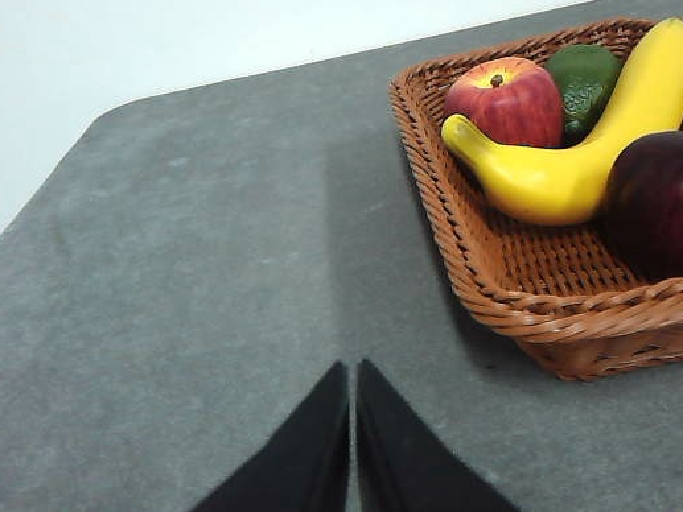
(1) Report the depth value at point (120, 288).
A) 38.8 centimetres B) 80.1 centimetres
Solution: A
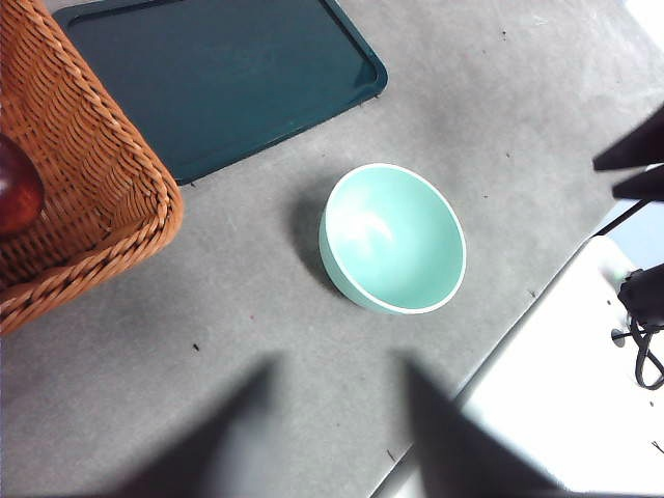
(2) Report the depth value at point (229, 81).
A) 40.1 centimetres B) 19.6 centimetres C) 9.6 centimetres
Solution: A
